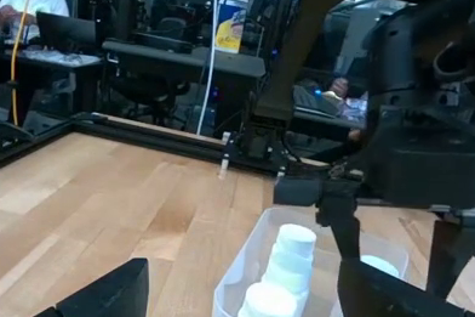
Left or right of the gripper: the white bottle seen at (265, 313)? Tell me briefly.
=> Should be right.
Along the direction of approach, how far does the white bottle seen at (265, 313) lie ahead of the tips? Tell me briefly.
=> Still 5.2 inches.
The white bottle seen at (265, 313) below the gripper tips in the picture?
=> Yes.
